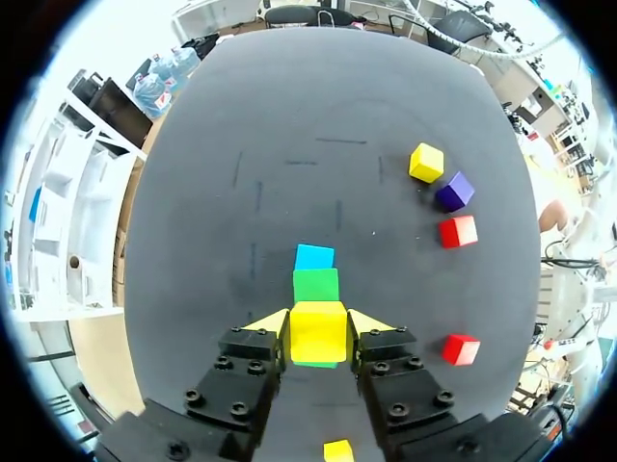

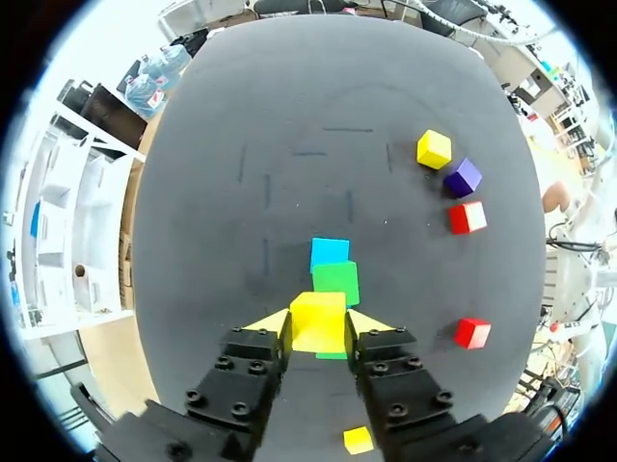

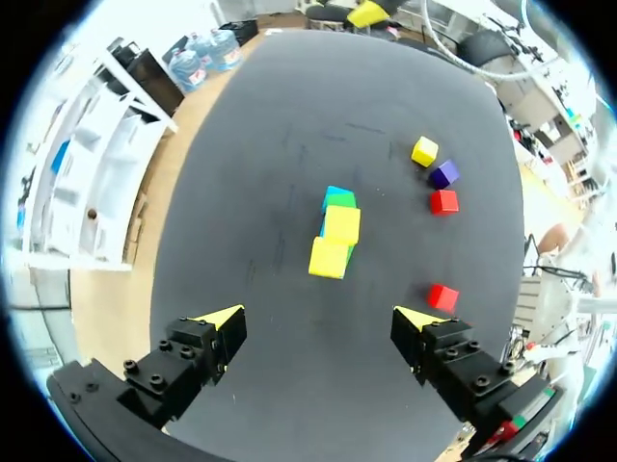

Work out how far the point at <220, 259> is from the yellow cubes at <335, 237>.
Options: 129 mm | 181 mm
181 mm
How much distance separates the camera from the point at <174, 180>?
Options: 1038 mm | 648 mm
1038 mm
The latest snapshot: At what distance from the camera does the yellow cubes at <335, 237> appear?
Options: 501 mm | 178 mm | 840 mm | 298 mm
178 mm
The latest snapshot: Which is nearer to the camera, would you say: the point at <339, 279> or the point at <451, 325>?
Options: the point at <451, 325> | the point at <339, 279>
the point at <451, 325>
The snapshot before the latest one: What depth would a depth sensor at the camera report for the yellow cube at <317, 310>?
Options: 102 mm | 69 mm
102 mm
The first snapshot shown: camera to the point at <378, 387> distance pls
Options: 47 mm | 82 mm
47 mm
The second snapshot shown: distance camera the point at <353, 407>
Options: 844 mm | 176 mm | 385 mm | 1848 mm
176 mm
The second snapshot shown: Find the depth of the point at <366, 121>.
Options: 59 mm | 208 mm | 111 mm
208 mm
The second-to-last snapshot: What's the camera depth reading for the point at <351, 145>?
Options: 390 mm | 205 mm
205 mm
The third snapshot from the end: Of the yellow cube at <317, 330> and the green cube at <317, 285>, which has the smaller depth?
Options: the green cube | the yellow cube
the yellow cube
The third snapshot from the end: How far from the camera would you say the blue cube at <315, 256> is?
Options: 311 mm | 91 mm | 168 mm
168 mm
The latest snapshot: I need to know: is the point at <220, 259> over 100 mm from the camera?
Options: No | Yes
Yes
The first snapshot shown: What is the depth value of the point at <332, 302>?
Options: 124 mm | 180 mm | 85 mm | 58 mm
124 mm
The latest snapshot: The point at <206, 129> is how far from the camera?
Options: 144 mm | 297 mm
297 mm
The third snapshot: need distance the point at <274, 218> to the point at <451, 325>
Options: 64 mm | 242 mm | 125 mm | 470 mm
242 mm
